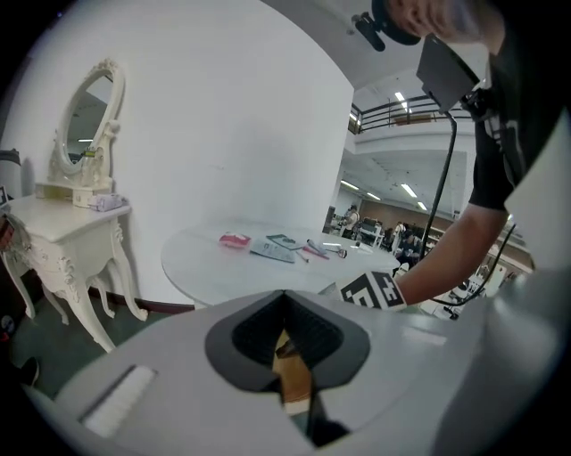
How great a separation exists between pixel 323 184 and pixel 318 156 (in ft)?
0.65

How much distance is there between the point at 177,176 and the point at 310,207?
2.626ft

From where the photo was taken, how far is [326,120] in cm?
75.9

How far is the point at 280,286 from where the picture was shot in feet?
0.96

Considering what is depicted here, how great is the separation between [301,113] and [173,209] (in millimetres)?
916

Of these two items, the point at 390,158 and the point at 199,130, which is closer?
the point at 199,130

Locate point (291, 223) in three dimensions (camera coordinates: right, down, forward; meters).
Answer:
(0.041, -0.025, 0.887)

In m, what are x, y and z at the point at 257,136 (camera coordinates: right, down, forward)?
(-0.150, -0.494, 0.640)

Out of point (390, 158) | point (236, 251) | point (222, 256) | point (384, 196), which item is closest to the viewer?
point (222, 256)

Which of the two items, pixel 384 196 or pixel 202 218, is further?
pixel 384 196

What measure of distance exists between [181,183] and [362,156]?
3.40 meters

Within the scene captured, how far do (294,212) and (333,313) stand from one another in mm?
825

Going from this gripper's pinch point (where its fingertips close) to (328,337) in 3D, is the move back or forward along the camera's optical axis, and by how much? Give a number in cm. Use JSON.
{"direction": "back", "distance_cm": 5.6}

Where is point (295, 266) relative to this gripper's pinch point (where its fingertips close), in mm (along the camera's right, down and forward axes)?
(24, 65, 287)

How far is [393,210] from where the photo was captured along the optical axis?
457.1cm

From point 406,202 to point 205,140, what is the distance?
647.3 cm

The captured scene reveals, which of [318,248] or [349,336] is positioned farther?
[318,248]

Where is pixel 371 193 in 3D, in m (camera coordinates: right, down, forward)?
(3.212, -1.272, 4.438)

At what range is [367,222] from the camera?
480.5 centimetres

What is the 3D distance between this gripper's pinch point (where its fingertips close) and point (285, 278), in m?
0.23

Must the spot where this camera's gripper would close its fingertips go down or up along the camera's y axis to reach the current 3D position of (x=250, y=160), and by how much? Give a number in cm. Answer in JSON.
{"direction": "up", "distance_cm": 41.4}

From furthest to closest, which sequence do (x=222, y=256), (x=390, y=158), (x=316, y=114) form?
(x=390, y=158) → (x=316, y=114) → (x=222, y=256)

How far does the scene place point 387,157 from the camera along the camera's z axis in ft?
7.44

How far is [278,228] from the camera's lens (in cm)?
77.0

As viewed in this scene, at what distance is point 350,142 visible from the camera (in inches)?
98.53

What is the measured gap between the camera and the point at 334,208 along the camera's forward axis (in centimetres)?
404.8

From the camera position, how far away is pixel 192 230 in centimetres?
46.0
